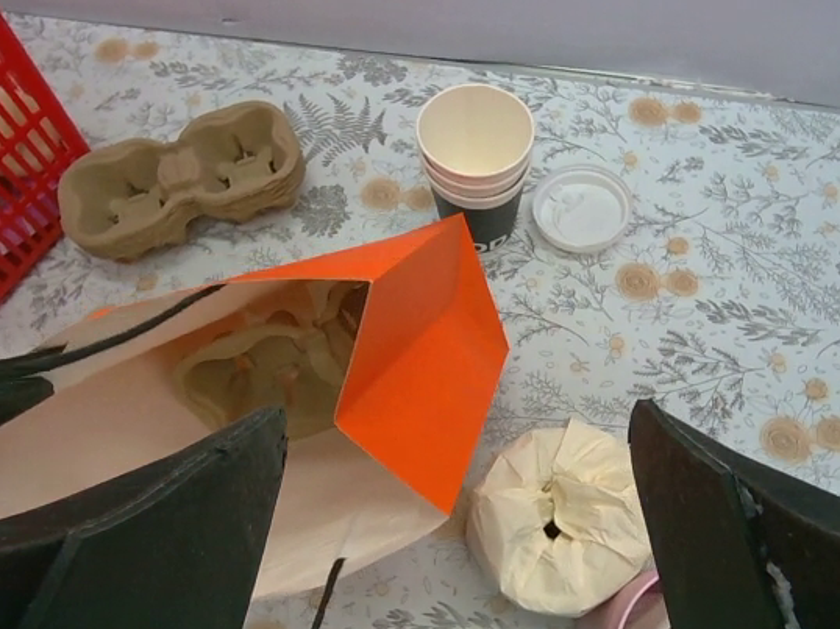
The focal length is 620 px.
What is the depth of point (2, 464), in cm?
27.4
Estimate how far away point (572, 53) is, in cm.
66.1
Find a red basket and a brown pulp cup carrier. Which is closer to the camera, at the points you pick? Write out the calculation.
Red basket: pixel (19, 138), depth ≈ 50.5 cm
Brown pulp cup carrier: pixel (130, 194), depth ≈ 58.4 cm
Depths: 50.5 < 58.4
Closer to the camera: red basket
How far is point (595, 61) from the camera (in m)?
0.663
